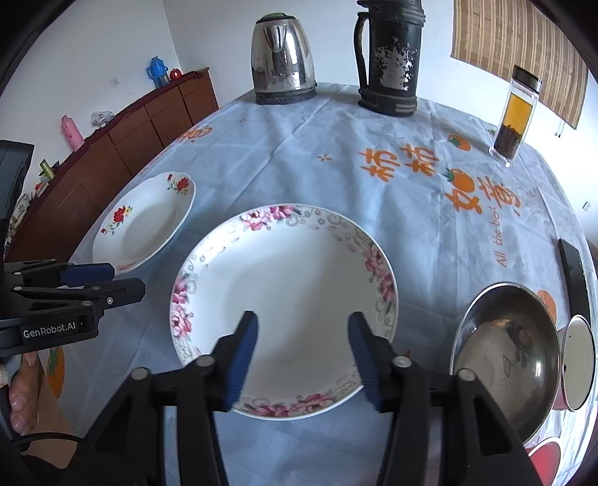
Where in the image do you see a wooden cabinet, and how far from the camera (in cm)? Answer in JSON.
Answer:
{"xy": [149, 123], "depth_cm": 137.3}

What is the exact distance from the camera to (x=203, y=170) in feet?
1.067

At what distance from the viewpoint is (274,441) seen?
5.18 inches

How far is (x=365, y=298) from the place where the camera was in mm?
174

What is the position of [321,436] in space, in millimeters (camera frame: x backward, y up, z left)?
(-132, -133, -15)

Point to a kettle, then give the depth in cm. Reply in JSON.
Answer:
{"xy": [282, 60], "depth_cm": 38.0}

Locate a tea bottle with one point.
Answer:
(517, 116)

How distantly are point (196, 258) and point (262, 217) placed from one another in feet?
0.233

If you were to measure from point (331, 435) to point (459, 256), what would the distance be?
0.210 meters

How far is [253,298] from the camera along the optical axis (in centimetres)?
19.4

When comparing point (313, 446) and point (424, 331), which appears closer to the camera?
point (313, 446)

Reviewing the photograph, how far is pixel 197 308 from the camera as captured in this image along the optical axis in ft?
0.587

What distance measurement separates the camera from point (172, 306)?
6.24 inches

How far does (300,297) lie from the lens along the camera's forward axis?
0.630 ft

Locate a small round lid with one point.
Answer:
(579,362)

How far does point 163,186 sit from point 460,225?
15.92 inches

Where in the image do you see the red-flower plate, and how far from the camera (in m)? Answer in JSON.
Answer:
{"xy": [146, 221], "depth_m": 0.270}

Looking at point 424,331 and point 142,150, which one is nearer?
point 424,331

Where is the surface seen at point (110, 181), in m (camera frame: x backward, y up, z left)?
(-1.266, 0.593, 1.505)

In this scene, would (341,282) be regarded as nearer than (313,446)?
No

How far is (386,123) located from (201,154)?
353 millimetres

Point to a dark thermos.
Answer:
(388,60)

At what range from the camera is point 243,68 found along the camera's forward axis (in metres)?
1.540
